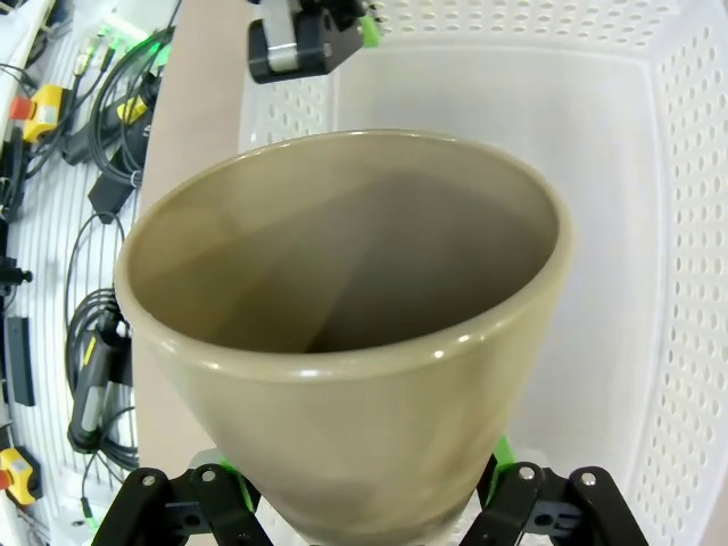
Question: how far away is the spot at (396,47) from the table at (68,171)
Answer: 0.542 m

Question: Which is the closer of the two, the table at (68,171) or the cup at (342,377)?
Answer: the cup

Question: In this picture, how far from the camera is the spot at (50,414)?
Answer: 0.500 m

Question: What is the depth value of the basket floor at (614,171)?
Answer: 0.197 m

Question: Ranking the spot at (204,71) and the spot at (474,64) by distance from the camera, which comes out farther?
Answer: the spot at (204,71)

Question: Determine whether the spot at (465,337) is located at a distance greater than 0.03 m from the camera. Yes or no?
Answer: yes

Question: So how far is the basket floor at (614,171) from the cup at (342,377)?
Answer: 0.218 m

